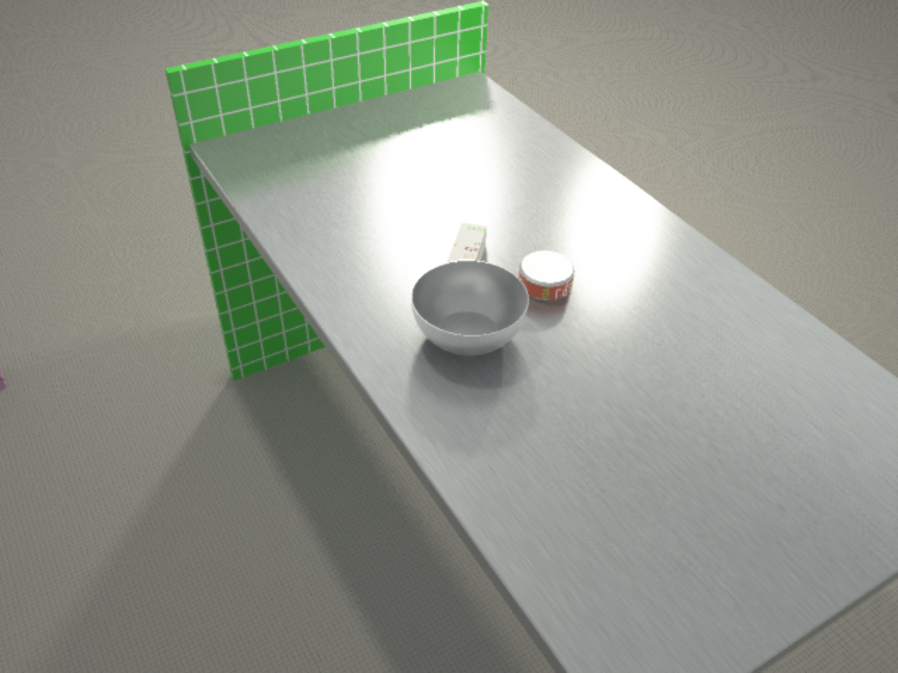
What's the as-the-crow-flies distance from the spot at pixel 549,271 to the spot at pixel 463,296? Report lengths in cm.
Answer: 13.7
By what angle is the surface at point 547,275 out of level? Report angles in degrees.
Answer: 1
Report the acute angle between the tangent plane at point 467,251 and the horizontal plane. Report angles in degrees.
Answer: 0
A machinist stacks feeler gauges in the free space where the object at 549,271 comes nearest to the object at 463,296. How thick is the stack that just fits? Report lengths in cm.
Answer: 4.9
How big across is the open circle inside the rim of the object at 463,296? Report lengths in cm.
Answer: 16.1
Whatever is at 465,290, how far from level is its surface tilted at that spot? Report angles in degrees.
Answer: 54
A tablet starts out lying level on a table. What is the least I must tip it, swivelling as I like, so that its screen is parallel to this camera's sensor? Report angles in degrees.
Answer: 47
